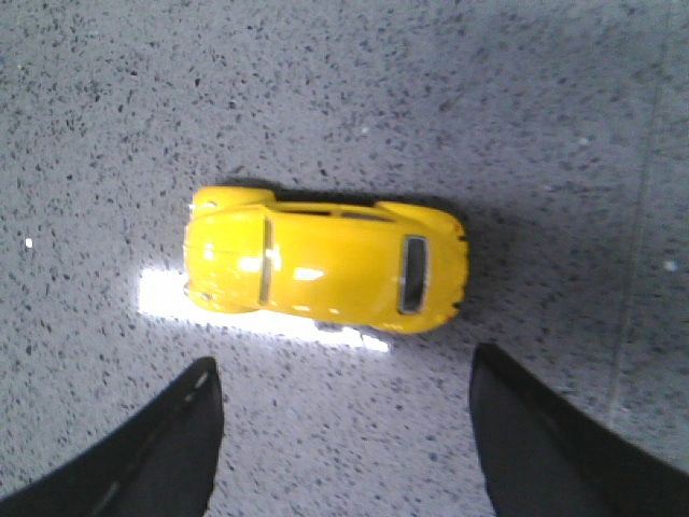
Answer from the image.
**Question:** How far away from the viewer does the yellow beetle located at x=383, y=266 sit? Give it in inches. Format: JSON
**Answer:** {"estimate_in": 6.9}

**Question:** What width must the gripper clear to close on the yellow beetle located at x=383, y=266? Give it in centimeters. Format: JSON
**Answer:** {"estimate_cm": 4.0}

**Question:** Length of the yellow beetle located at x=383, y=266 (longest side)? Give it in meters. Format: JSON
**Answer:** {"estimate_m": 0.102}

